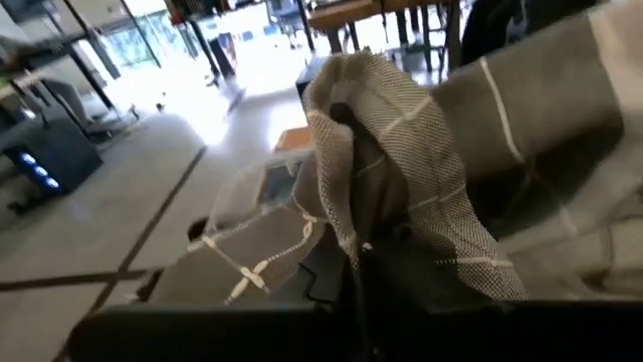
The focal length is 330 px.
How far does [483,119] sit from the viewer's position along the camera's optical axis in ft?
0.402

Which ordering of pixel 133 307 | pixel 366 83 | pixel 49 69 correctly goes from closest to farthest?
pixel 133 307
pixel 366 83
pixel 49 69

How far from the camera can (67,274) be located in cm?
177.5

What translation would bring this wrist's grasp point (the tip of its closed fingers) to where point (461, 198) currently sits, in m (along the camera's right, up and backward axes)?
(0.033, 0.015, 0.007)

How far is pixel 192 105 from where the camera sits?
356.5cm

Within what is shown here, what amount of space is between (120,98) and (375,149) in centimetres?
468.3

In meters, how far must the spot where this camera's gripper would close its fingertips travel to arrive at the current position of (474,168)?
0.055

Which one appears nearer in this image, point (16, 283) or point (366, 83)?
point (366, 83)

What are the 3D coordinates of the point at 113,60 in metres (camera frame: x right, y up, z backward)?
(-2.543, 1.483, -3.865)

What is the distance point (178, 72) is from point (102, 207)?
2435mm

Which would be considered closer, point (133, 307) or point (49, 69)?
point (133, 307)

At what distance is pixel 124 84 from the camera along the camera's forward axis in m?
4.013

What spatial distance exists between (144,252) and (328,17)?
156.2 cm

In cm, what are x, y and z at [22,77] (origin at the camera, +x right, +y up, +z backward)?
(-230.3, 81.1, -245.5)

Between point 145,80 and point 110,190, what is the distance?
2.216 m

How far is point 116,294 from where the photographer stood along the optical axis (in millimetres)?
1557

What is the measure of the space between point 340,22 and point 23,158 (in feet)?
8.101

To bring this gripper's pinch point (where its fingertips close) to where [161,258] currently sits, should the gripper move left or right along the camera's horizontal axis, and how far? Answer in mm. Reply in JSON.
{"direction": "left", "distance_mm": 861}

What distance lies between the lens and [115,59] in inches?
153.22

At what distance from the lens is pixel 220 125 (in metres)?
2.920

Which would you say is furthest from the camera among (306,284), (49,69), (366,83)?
(49,69)

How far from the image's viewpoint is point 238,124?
9.338 ft

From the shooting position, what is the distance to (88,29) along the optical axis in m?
3.283

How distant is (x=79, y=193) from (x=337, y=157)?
310.0 cm

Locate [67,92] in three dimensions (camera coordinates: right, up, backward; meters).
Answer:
(-2.359, 0.847, -2.952)

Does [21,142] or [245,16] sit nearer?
[21,142]

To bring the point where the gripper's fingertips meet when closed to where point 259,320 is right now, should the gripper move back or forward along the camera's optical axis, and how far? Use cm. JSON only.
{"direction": "back", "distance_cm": 7.4}
